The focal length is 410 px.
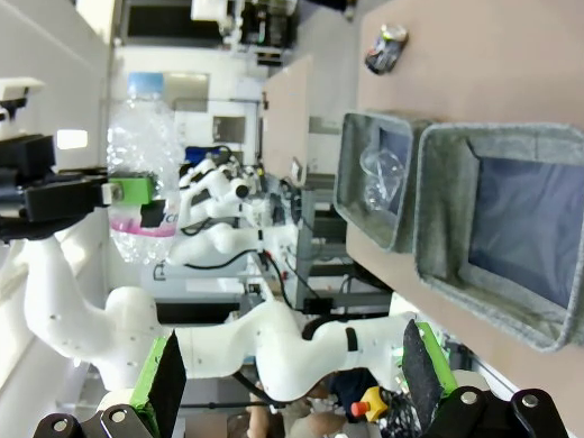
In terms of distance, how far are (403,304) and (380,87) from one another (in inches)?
21.23

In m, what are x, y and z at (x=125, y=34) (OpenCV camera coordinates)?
(-2.389, -2.719, 5.218)

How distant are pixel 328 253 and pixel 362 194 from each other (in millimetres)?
1118

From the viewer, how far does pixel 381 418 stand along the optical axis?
3.495 feet

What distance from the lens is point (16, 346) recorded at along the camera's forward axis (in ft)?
7.80

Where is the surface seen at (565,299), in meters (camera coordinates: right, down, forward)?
(0.312, 0.088, 0.387)

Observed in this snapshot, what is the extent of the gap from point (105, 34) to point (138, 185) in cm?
571.0

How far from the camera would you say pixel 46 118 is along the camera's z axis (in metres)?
3.04

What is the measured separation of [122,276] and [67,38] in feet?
9.92

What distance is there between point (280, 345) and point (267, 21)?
4559 millimetres

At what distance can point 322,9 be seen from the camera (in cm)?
376.0

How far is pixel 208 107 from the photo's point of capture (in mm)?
5426

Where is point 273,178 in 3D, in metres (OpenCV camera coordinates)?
(-0.102, -0.228, 2.266)

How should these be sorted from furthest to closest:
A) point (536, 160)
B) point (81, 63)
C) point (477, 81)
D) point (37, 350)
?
point (81, 63), point (37, 350), point (477, 81), point (536, 160)

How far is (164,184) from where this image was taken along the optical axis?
0.35m

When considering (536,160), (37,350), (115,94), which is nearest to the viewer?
(536,160)

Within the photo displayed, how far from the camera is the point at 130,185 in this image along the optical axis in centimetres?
32.9

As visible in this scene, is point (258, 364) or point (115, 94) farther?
point (115, 94)

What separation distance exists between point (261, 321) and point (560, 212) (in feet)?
2.17

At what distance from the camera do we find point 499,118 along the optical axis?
0.51 metres

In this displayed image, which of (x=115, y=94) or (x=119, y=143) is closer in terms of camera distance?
(x=119, y=143)

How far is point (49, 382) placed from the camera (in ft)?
9.55

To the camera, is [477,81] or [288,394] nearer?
[477,81]
